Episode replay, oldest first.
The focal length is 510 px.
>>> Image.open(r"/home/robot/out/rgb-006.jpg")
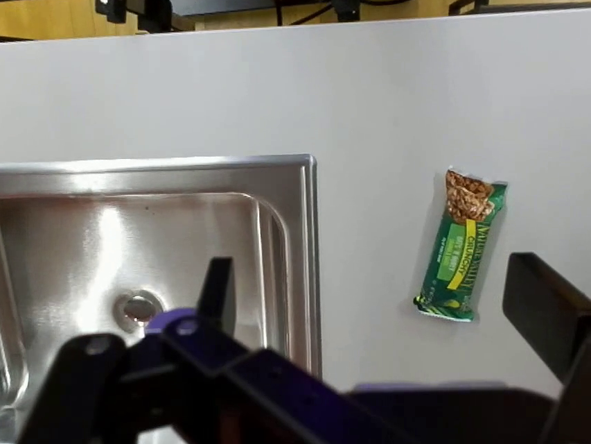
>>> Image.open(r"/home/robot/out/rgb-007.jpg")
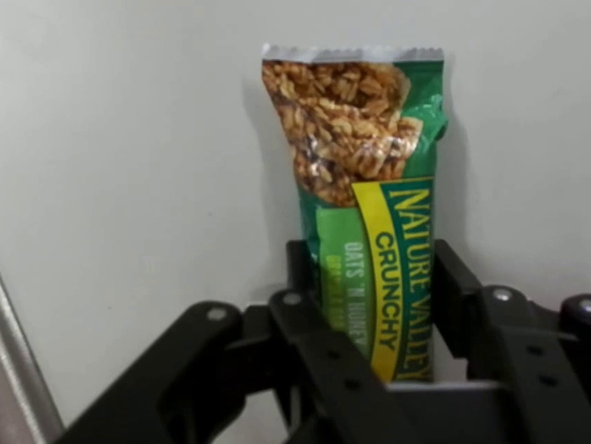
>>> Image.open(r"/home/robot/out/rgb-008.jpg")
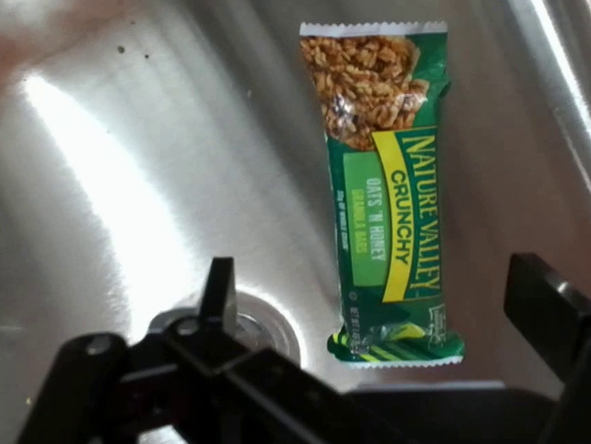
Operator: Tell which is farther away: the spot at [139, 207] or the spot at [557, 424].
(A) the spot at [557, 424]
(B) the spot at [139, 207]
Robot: B
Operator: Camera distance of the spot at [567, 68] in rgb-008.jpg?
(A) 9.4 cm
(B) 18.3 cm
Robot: B
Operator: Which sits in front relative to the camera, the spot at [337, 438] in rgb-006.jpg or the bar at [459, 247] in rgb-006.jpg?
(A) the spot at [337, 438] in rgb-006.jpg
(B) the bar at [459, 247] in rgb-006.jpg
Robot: A
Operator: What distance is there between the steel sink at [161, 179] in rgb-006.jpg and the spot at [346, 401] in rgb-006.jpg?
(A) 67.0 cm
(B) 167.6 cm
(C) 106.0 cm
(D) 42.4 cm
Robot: D
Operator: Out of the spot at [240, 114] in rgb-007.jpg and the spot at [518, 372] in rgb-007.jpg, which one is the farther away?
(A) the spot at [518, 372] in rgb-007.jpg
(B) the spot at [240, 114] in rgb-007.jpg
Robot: B
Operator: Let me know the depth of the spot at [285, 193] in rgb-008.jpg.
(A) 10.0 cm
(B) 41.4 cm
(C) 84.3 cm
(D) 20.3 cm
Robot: D
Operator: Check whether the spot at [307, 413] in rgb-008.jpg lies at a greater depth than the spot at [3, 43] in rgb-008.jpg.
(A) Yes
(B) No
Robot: B
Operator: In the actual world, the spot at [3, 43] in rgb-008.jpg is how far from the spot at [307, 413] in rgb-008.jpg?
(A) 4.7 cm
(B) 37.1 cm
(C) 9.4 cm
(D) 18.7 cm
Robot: D
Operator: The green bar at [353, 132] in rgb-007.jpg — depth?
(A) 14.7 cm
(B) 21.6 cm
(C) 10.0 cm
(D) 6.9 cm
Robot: A
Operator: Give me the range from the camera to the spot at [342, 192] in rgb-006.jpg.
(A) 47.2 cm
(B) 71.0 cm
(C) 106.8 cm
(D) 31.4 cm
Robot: A
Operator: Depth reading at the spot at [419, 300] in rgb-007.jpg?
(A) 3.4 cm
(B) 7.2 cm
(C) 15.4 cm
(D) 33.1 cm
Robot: C
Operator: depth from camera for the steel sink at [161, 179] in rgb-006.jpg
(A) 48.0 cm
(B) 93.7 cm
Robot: A
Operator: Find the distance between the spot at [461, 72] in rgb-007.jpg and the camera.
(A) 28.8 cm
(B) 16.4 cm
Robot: B
